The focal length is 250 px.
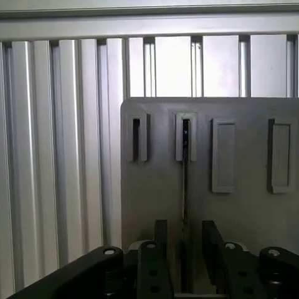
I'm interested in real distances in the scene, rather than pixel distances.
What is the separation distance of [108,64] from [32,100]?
0.072 metres

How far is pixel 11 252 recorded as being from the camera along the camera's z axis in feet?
0.723

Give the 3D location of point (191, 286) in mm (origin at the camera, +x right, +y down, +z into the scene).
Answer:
(35, 115, 201)

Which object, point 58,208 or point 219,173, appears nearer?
point 219,173

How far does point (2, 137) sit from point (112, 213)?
0.115m

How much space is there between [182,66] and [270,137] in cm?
9.2

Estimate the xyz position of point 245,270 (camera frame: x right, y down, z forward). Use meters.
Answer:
(0.034, 0.043, 0.083)

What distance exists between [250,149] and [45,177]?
0.175 m

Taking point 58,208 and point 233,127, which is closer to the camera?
point 233,127

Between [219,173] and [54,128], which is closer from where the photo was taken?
[219,173]

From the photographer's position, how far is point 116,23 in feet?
0.678

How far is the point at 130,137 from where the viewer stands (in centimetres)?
18.1

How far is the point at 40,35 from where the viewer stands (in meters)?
0.213

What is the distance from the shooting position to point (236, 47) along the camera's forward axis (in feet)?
0.653

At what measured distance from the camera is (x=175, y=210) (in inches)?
7.91

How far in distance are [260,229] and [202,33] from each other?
0.169 m

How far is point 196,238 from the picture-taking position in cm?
20.0

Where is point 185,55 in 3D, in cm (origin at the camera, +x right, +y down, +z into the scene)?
(3.0, -7.8, 20.3)

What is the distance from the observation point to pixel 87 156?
21.3 centimetres

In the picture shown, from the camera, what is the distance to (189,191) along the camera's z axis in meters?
0.199

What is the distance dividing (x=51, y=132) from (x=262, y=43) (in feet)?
0.632
